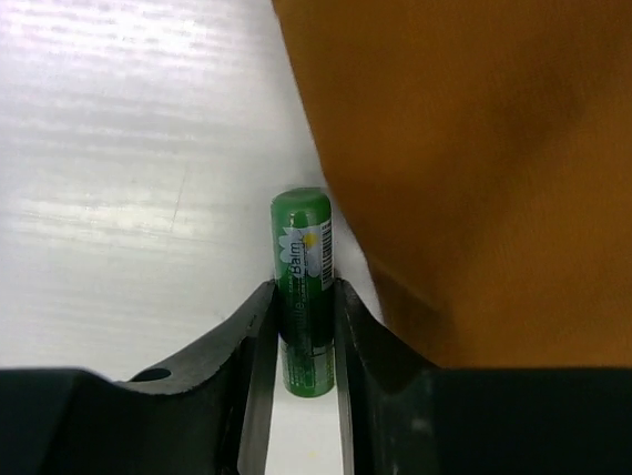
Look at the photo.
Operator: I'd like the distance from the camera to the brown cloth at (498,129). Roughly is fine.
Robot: Approx. 12 centimeters
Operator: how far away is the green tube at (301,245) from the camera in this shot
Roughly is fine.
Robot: Approx. 12 centimeters
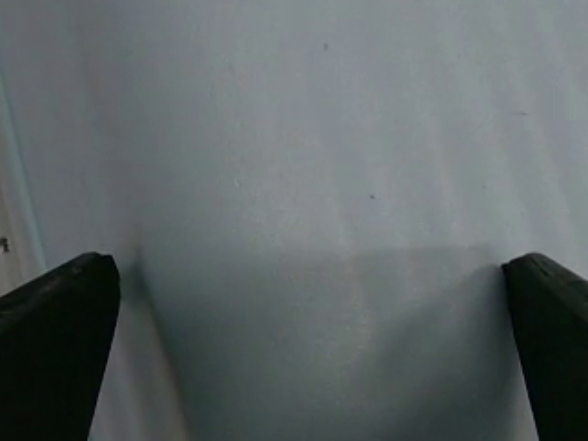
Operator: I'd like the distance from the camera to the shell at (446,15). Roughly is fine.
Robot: Approx. 16 centimeters
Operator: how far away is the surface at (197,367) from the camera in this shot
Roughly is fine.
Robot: Approx. 13 centimeters
